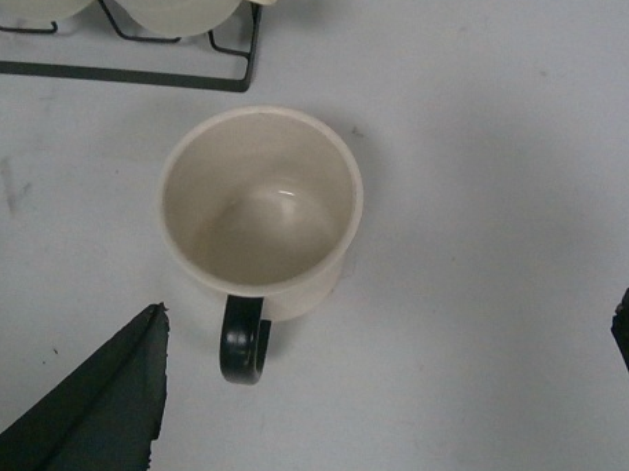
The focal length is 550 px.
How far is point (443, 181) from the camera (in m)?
0.352
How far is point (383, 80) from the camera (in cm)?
38.3
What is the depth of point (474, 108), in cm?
37.7
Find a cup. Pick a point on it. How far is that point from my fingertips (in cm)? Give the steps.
Where the fingertips would meet: at (368, 307), depth ≈ 10.0 cm
Cup: at (262, 183), depth ≈ 34.3 cm
Forward = object depth − fingertip depth = 34.3 − 10.0 = 24.3 cm
Right of the fingertips ≈ -4.7 cm
Down from the fingertips ≈ -2.3 cm
Straight-line distance = √(forward² + right² + down²) = √(24.3² + (-4.7)² + (-2.3)²) = 24.9 cm
